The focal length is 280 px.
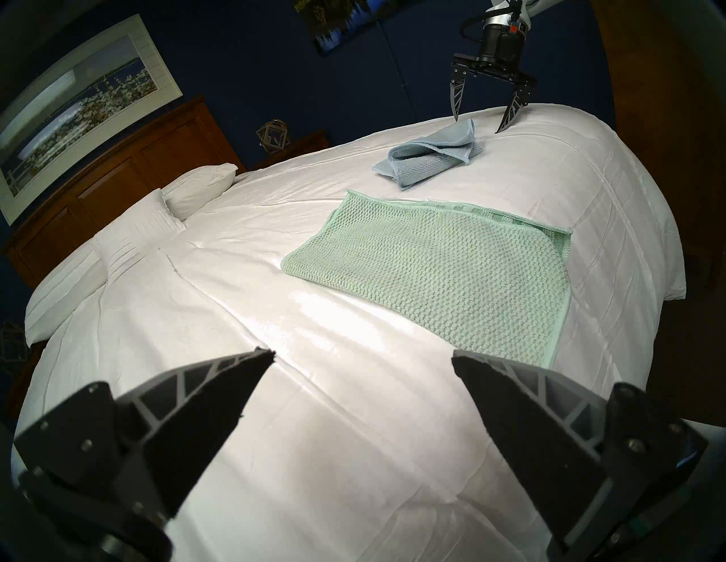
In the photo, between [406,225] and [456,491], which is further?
[406,225]

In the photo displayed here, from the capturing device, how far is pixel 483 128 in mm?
441

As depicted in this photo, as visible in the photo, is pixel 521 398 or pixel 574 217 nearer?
pixel 521 398

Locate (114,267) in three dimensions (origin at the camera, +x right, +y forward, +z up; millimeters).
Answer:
(-969, 947, 46)

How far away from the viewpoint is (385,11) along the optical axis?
42.96 inches

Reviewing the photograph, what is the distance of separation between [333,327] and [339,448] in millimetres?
93

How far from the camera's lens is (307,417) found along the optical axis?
17.3cm

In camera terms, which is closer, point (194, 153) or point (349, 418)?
point (349, 418)

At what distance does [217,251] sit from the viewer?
502 mm

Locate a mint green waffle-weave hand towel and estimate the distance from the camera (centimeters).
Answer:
[440, 266], 22.7 centimeters

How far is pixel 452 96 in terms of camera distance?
0.44 metres

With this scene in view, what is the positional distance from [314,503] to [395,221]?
25.4cm

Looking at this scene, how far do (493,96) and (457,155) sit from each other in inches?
43.20

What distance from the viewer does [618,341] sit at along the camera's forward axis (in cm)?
24.9

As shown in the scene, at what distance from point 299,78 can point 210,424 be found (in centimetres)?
209.6

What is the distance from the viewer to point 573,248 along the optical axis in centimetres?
24.5

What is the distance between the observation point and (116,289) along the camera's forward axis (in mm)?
706

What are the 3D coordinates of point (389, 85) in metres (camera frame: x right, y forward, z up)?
(0.151, 1.364, 1.024)
